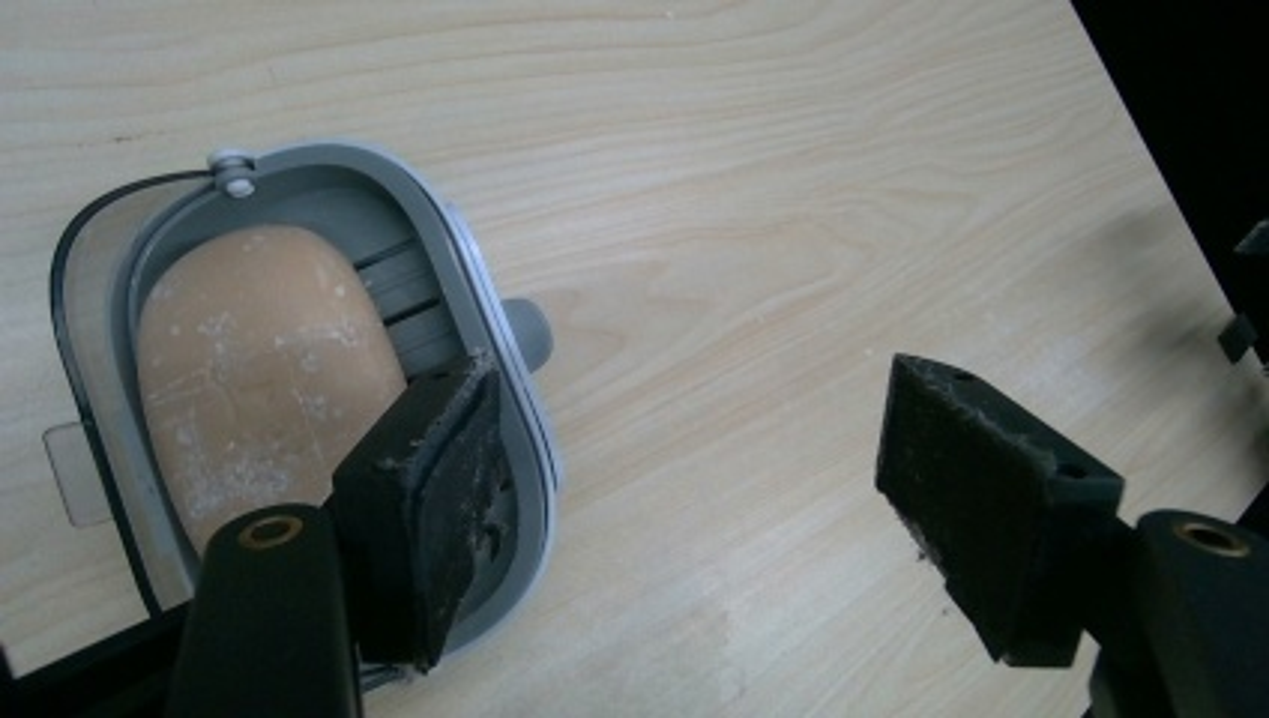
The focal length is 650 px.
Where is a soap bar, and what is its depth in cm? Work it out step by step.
Location: (270, 381)
Endpoints: (147, 418), (380, 324)
Size in the image = √((380 − 147)² + (418 − 324)²) = 251 px
Actual size ≈ 5.4 cm
Distance = focal length × actual size ÷ size in the image = 650 × 5.4 ÷ 251 = 14.0 cm
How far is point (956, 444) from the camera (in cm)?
8.2
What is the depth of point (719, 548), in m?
0.238
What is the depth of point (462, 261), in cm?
15.7
